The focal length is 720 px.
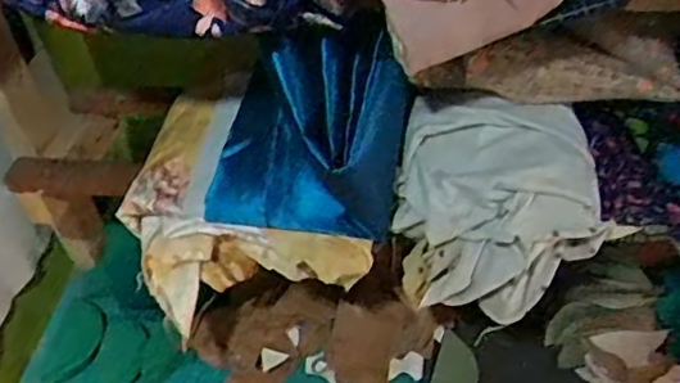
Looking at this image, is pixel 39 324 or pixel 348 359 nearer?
pixel 348 359

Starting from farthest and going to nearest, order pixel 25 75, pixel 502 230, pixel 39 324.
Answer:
pixel 39 324
pixel 25 75
pixel 502 230

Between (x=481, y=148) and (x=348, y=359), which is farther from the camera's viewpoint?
(x=348, y=359)

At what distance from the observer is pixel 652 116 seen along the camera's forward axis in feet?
2.18

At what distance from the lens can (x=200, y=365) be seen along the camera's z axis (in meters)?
0.89

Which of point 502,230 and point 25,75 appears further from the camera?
point 25,75

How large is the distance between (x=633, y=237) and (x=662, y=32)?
18.8 centimetres

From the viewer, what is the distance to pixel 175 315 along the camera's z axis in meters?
0.72

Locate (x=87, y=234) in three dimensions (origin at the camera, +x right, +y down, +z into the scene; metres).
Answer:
(-0.353, 0.060, 1.007)

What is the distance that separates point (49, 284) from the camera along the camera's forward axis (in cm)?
103.4

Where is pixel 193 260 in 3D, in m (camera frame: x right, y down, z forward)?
(-0.145, 0.068, 0.709)

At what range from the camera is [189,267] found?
0.71m

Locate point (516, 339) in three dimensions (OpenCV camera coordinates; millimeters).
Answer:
(212, 178, 863)

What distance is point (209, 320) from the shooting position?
90.5cm

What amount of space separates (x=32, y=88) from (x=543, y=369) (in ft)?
2.25

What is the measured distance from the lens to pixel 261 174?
69.3cm

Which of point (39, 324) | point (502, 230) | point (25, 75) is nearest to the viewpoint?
point (502, 230)

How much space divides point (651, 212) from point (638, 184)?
0.091 feet

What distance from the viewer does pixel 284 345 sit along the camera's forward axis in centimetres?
88.2

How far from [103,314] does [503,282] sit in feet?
1.82

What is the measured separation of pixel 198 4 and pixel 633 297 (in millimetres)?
600

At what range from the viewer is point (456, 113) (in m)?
0.66

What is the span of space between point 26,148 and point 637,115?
680 mm
